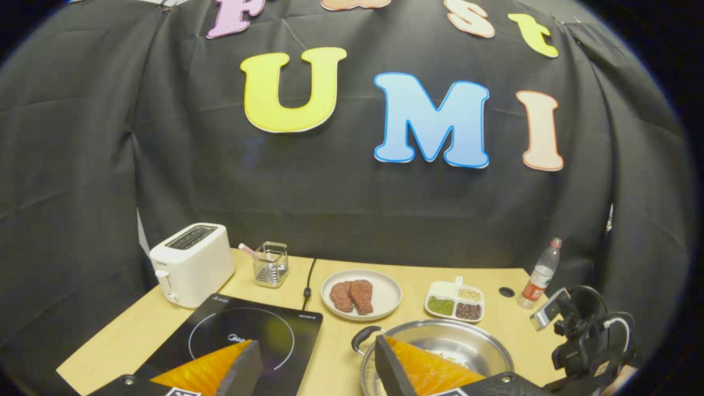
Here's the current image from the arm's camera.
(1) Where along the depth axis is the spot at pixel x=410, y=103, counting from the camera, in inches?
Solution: 28.5 in
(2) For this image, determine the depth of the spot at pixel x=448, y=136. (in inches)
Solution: 29.3 in
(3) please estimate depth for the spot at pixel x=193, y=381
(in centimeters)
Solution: 6.9 cm
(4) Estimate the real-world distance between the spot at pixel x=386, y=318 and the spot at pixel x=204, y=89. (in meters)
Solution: 1.045 m
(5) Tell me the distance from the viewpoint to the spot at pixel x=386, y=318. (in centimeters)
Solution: 55.4 cm
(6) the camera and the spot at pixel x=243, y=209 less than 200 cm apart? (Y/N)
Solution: Y
